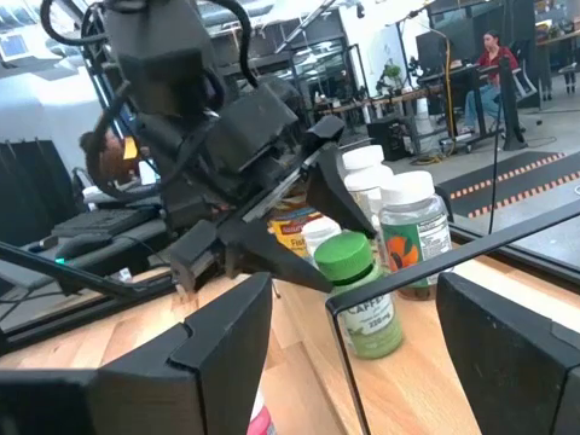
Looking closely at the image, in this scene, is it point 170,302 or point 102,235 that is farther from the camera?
point 102,235

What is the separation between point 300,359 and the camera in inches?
16.75

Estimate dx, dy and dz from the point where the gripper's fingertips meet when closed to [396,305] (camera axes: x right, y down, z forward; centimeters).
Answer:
(8.8, 6.9, 27.6)

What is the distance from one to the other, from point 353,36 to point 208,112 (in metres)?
4.732

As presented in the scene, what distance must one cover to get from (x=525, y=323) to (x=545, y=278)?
0.410 m

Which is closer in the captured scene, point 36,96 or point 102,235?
point 102,235

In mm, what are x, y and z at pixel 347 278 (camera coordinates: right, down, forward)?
(45, 47, 300)

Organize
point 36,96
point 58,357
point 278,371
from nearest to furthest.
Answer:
point 278,371
point 58,357
point 36,96

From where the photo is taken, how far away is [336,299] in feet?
0.501

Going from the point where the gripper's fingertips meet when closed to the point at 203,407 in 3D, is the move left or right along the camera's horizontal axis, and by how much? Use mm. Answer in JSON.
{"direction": "left", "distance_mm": 33}

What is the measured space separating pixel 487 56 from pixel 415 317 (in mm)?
4000

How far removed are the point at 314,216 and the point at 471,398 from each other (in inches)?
14.82

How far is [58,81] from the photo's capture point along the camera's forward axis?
4.530 metres

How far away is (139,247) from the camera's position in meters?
1.007

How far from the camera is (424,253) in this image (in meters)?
0.359

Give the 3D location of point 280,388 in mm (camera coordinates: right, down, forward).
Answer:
(-8, 171, 391)

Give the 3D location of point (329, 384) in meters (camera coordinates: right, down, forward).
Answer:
(0.032, 0.136, 0.315)

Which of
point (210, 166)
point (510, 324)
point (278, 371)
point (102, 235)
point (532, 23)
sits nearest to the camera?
point (510, 324)

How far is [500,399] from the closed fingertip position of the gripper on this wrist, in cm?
4.4

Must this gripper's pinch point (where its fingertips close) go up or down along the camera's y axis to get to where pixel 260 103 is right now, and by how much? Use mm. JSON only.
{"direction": "up", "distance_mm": 95}

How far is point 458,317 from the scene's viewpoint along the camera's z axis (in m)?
0.089

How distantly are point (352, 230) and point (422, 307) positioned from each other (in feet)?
0.376

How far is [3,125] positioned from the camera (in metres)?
4.300

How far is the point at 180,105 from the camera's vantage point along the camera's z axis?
28.1 centimetres

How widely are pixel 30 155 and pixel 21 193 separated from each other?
474 millimetres

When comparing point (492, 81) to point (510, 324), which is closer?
point (510, 324)

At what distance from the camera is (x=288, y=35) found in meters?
4.717
